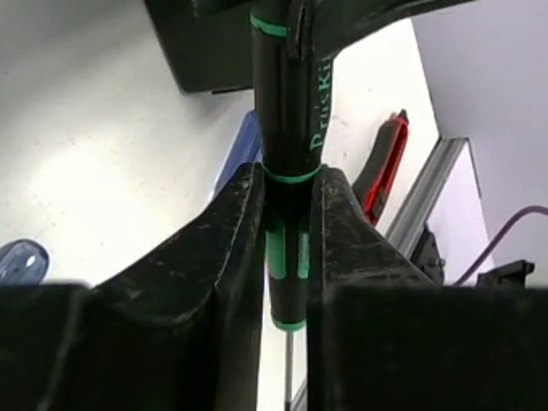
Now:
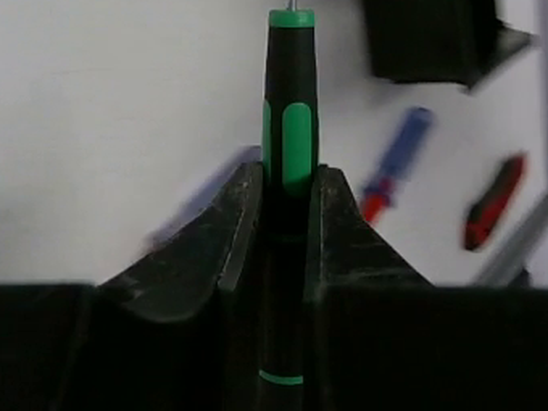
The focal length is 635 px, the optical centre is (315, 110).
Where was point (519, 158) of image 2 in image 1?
[398, 121]
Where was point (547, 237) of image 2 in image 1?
[445, 188]
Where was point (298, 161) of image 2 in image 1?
moved
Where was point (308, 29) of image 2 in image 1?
moved
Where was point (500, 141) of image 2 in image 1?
[374, 107]
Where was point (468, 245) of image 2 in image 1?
hidden
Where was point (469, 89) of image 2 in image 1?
hidden
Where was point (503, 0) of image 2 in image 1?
out of view
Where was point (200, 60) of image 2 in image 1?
out of view
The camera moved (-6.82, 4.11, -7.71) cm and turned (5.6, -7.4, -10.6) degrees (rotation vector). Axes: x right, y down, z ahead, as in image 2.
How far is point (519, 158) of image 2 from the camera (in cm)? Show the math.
In image 1: (398, 121)
Lens distortion: small
Corrected for the turn = (398, 121) rotated by (-5.6, 7.4, 10.6) degrees = (474, 208)
Parallax in y = 208 − 158 = 50 px
Pixels from centre = 208 − 110 = 98 px
Depth = (focal length × move down − pixels from centre × move ahead) / parallax = (635 × 4.11 − 98 × (-7.71)) / 50 = (2609.85 − (-755.58)) / 50 = 3365.43 / 50 = 67.3 cm
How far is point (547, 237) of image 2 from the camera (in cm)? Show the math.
In image 1: (445, 188)
Lens distortion: small
Corrected for the turn = (445, 188) rotated by (-5.6, 7.4, 10.6) degrees = (513, 287)
Parallax in y = 287 − 237 = 50 px
Pixels from centre = 287 − 110 = 177 px
Depth = (focal length × move down − pixels from centre × move ahead) / parallax = (635 × 4.11 − 177 × (-7.71)) / 50 = (2609.85 − (-1364.67)) / 50 = 3974.52 / 50 = 79.5 cm
